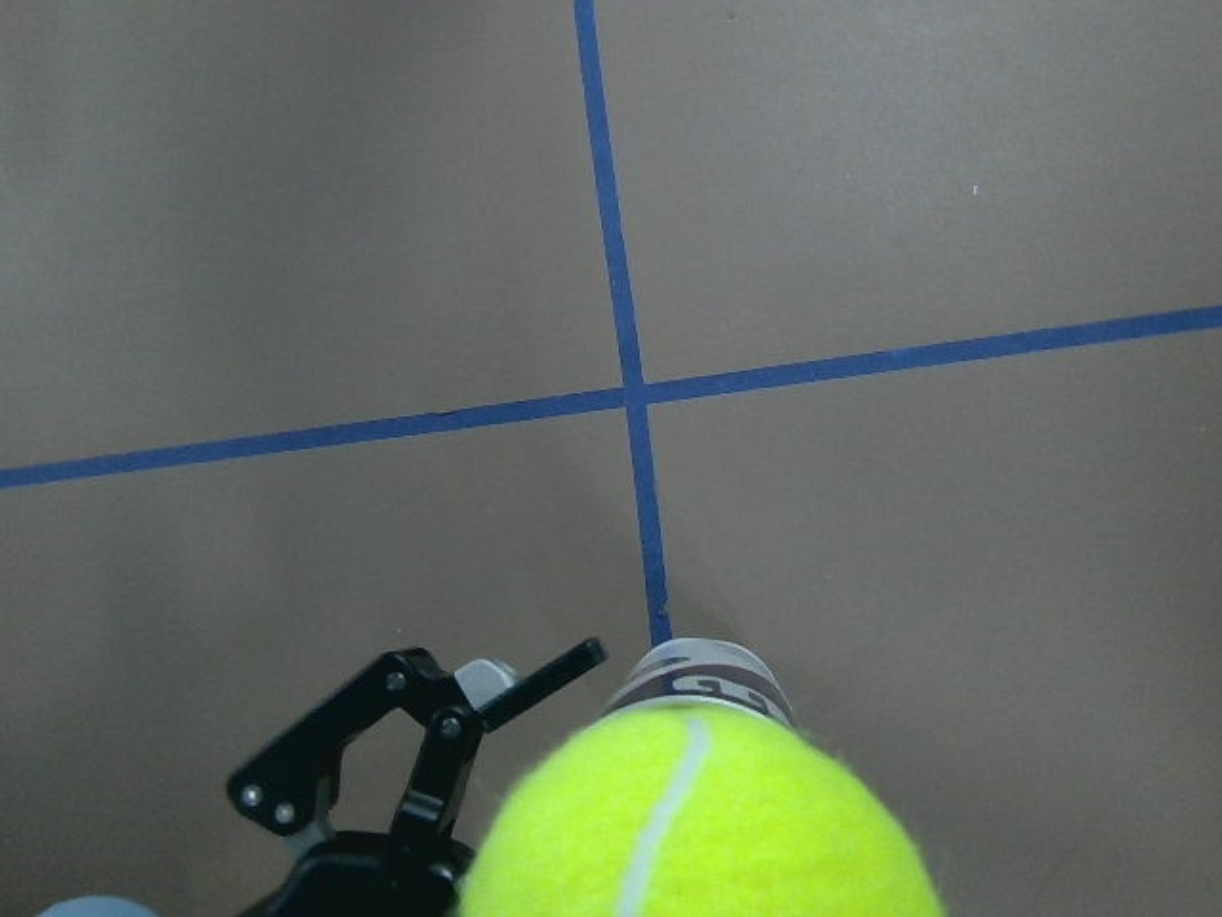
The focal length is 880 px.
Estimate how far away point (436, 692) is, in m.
0.242
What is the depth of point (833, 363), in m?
0.415
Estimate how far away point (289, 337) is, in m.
0.448
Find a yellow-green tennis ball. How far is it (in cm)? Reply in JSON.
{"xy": [697, 810], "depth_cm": 12.7}
